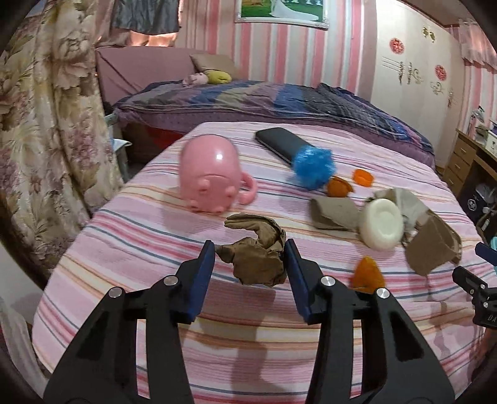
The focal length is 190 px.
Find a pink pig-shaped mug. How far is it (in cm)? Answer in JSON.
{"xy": [211, 174], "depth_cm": 18.5}
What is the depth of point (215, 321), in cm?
12.0
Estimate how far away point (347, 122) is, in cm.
76.6
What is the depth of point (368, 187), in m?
0.278
